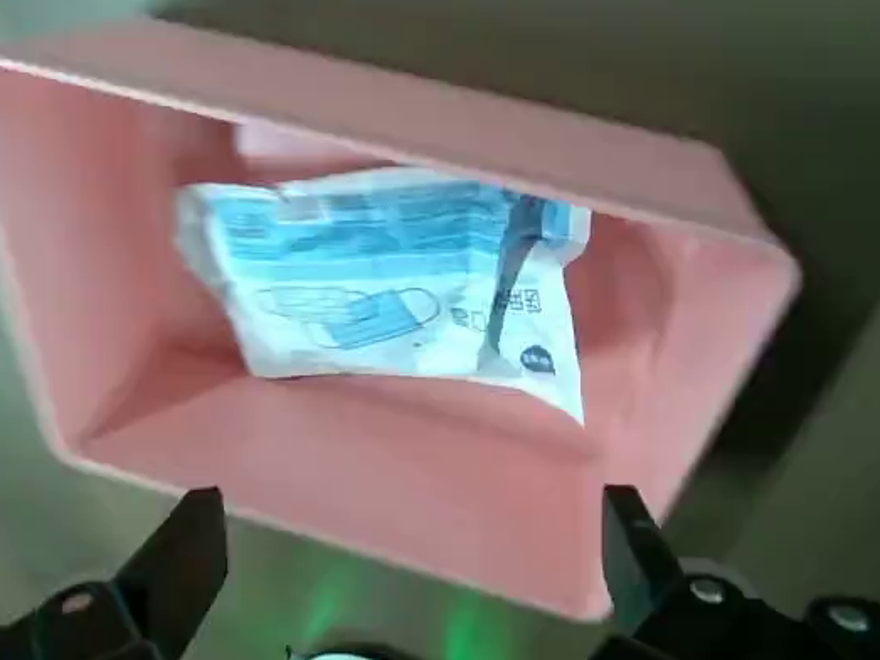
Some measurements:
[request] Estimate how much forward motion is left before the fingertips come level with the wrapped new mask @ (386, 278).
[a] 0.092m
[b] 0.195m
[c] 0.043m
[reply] [b]
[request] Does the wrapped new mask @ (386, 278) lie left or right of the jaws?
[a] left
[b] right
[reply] [a]
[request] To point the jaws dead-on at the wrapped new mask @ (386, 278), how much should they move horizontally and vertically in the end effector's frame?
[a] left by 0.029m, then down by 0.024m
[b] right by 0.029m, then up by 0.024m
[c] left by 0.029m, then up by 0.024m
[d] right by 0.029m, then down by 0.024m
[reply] [c]
